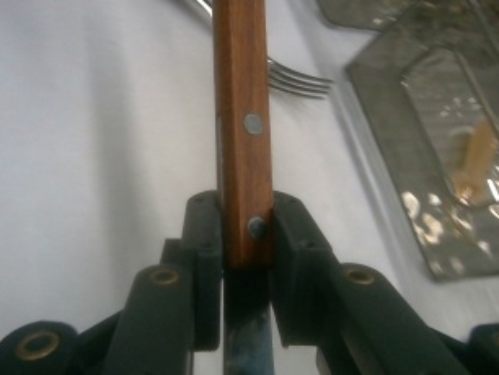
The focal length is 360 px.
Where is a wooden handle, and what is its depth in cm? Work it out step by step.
Pixel: (242, 118)
Opposite edges: (218, 135), (270, 133)
Span in pixels = sqrt((270 - 218)**2 + (135 - 133)**2) = 52 px
Actual span ~ 1.3 cm
Distance = focal length * actual span / span in pixels = 360 * 1.3 / 52 = 9.0 cm
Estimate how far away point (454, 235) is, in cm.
18.4
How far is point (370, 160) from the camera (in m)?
0.216
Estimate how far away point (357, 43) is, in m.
0.255
